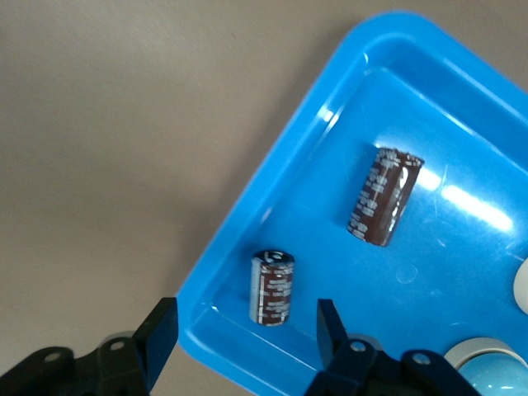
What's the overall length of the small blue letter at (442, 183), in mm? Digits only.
Not in view

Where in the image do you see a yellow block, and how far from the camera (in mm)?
No yellow block in view

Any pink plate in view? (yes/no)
No

